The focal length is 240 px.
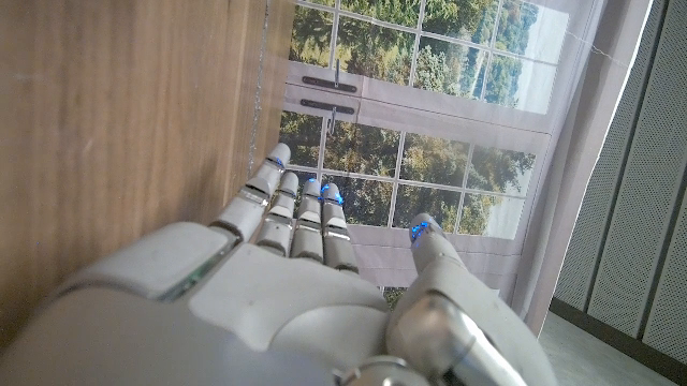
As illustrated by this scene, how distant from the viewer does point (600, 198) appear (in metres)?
1.146

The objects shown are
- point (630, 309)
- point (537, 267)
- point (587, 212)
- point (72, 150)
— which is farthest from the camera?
point (587, 212)

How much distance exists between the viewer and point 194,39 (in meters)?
0.131

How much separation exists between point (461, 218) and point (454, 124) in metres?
0.232

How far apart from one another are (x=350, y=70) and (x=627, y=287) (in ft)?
4.725

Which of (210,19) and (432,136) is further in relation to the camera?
(432,136)

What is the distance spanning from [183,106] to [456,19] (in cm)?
66.6

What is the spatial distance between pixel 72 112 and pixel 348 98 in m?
0.534

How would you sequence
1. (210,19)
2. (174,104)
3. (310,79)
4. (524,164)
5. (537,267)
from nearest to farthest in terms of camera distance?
(174,104) → (210,19) → (310,79) → (524,164) → (537,267)

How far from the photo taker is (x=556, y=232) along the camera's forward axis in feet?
2.289

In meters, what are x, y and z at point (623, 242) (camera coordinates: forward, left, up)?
(1.067, -1.221, -0.170)

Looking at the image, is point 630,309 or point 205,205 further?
point 630,309

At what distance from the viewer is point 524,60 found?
2.013ft

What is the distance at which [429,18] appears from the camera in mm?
563

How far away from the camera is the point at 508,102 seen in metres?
0.626

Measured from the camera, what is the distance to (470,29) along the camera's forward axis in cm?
58.1

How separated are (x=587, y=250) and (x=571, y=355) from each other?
51.5 cm

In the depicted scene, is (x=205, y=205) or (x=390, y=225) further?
(x=390, y=225)

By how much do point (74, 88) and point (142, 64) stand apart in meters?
0.032

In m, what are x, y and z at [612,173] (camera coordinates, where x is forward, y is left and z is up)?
(1.116, -1.228, 0.122)

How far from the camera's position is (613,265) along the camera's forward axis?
1090 millimetres

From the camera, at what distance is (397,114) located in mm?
585

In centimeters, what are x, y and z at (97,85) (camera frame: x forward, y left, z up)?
(7.6, 8.0, 3.4)
